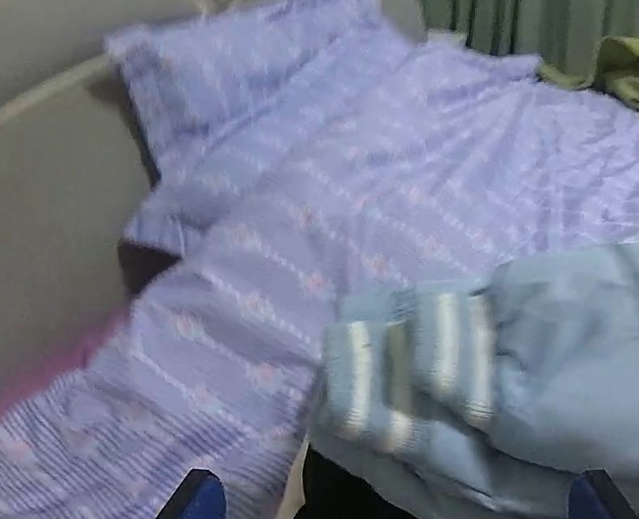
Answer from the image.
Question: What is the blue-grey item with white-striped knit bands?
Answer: A garment

Question: How much distance separates the camera from the matching lilac pillow @ (257, 66)?
Answer: About 0.727 metres from the camera.

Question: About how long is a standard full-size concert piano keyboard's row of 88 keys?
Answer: About 1.2 metres

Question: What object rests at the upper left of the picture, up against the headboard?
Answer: A pillow

Question: does point (271, 69) sit closer to the lens than the striped knit cuff @ (459, 358) does
Yes or no?
Answer: No.

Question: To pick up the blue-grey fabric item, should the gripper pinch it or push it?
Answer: Pinch

Question: Which lies at a shorter distance from the camera: the lilac patterned bedsheet @ (485, 180) or point (635, 485)?
Answer: I'd say point (635, 485).

